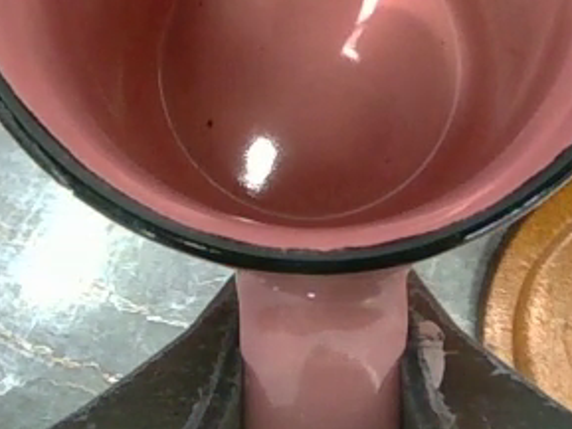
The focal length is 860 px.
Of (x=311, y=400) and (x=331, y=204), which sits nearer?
(x=311, y=400)

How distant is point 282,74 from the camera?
0.15m

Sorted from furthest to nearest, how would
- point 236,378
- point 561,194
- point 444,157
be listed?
1. point 561,194
2. point 444,157
3. point 236,378

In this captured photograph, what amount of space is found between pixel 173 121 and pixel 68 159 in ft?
0.19

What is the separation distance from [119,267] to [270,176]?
0.13m

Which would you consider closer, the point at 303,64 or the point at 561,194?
the point at 303,64

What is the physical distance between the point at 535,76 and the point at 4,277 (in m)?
0.20

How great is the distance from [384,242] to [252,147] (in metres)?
0.06

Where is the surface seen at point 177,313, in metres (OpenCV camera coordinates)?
(-0.034, 0.031, 0.272)

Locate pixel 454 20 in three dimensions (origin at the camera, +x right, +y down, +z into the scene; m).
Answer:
(0.029, -0.033, 0.143)

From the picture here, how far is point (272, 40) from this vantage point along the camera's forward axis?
0.15m

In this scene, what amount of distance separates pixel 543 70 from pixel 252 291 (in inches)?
2.01

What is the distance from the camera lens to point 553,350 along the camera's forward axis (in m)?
0.27

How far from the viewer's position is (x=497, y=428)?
0.260 feet

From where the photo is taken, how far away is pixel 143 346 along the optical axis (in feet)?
0.90

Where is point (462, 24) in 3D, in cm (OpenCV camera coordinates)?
(3.0, -3.2, 14.3)

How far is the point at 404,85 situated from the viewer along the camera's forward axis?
146mm

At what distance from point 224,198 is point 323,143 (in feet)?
0.06

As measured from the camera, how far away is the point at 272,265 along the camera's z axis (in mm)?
90

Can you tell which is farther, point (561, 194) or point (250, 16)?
point (561, 194)

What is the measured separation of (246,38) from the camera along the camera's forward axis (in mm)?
147

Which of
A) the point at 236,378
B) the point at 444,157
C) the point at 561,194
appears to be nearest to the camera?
the point at 236,378

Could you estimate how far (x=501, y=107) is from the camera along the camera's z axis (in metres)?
0.13
